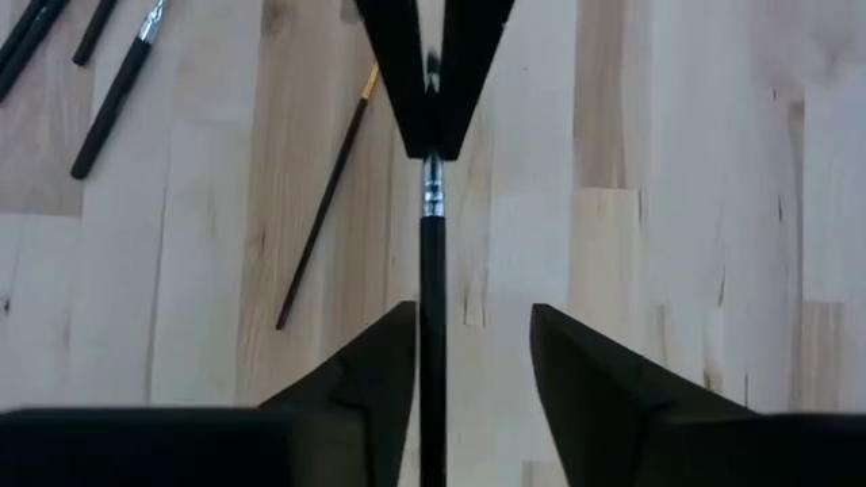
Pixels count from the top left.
To close the horizontal gap between the thin dark paintbrush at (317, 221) and the gripper by moving only the gripper, should it be shifted right or left?
left
Towing the silver ferrule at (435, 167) and the thin dark paintbrush away from the lens together, is the silver ferrule the trailing one?
yes
Were the two exactly the same model, which would appear tinier in this gripper's view, the silver ferrule or the thin dark paintbrush?
the thin dark paintbrush
If a perception system reported the thin dark paintbrush's side relative to the gripper in the camera view with left and right swapped by a bug, which side would it report, left or right?
right
